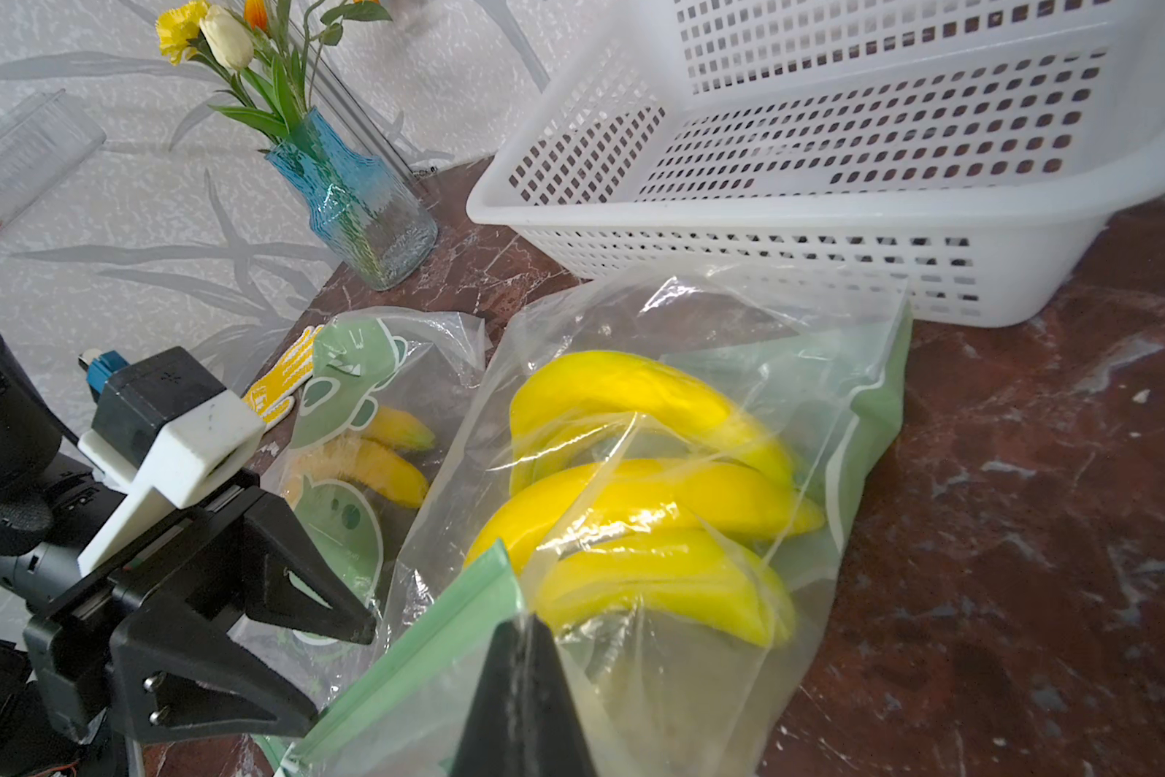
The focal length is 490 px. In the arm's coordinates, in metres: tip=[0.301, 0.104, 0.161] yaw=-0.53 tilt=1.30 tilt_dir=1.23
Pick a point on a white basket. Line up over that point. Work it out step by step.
White basket: at (848, 67)
Spot straight below the gripper: (745, 764)
Error right in the picture ≈ 0.189 m
Error up in the picture ≈ 0.359 m
Picture right, in the arm's axes = (cos(yaw), sin(yaw)) = (cos(-0.53), sin(-0.53)) = (0.863, -0.506)
Picture up, in the arm's axes = (-sin(yaw), cos(yaw)) = (0.506, 0.863)
Move = error right · picture right + error up · picture up = 0.189 · (0.863, -0.506) + 0.359 · (0.506, 0.863) = (0.345, 0.214) m
New position = tip + move = (0.301, 0.104) + (0.345, 0.214) = (0.646, 0.318) m
Distance to move = √(0.345² + 0.214²) = 0.406 m
Lined up already (within 0.02 m)? 0.406 ≥ 0.02, so no
